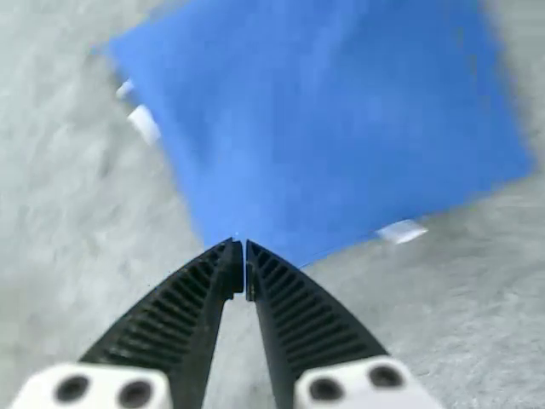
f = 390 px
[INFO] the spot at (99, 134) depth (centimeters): 24.8
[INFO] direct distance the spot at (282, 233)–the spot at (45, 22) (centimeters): 19.2
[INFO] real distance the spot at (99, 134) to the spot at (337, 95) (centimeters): 15.1
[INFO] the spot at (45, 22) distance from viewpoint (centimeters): 23.5
